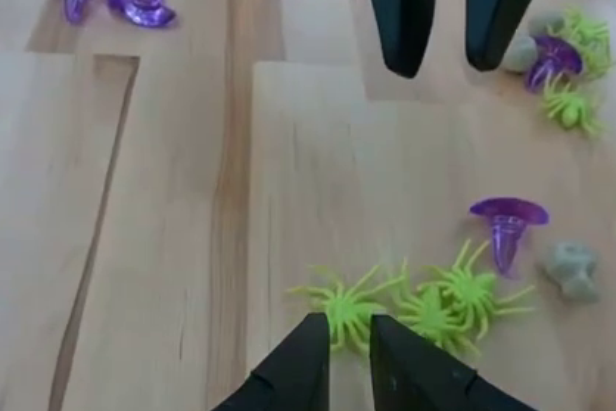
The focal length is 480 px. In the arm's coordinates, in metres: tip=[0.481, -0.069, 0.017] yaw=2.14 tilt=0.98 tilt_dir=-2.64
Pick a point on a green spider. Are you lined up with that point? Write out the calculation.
Green spider: pixel (348, 305)
Where the gripper would land, going straight down: (340, 365)
Offset right in the image ≈ 0.002 m
Offset up in the image ≈ 0.016 m
Image right, in the arm's axes = (cos(yaw), sin(yaw)) = (cos(2.14), sin(2.14)) = (-0.539, 0.842)
Image up, in the arm's axes = (-sin(yaw), cos(yaw)) = (-0.842, -0.539)
Move = offset right * image right + offset up * image up = 0.002 * (-0.539, 0.842) + 0.016 * (-0.842, -0.539) = (-0.015, -0.007) m
Target = tip + move = (0.481, -0.069) + (-0.015, -0.007) = (0.466, -0.076) m
Length of the move = sqrt((-0.015)^2 + (-0.007)^2) = 0.017 m
Lined up (within 0.02 m)? 0.017 < 0.02, so yes
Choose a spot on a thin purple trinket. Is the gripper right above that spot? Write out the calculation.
Thin purple trinket: pixel (512, 212)
Where the gripper would land, going straight down: (340, 365)
Offset right in the image ≈ 0.054 m
Offset up in the image ≈ 0.047 m
Image right, in the arm's axes = (cos(yaw), sin(yaw)) = (cos(2.14), sin(2.14)) = (-0.539, 0.842)
Image up, in the arm's axes = (-sin(yaw), cos(yaw)) = (-0.842, -0.539)
Move = offset right * image right + offset up * image up = 0.054 * (-0.539, 0.842) + 0.047 * (-0.842, -0.539) = (-0.069, 0.020) m
Target = tip + move = (0.481, -0.069) + (-0.069, 0.020) = (0.412, -0.049) m
Length of the move = sqrt((-0.069)^2 + 0.020^2) = 0.072 m
Lined up (within 0.02 m)? 0.072 >= 0.02, so no
